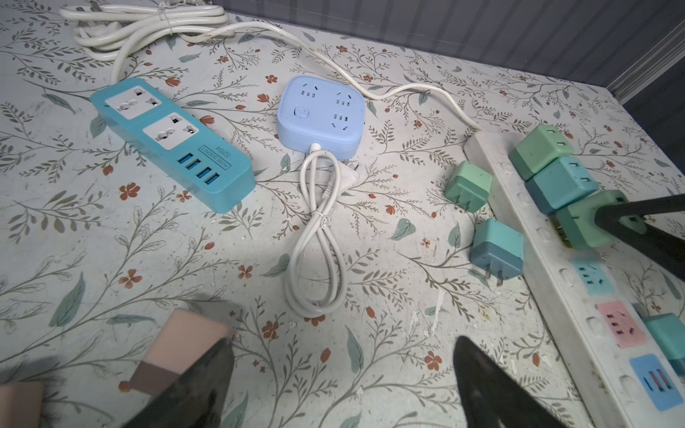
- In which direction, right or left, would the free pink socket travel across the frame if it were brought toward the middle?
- left
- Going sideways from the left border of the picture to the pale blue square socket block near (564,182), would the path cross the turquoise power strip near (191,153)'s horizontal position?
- yes
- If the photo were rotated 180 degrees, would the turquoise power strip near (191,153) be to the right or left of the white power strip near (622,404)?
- right
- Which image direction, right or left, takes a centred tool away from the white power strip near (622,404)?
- left
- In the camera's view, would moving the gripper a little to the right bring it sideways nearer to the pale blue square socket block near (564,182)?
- yes
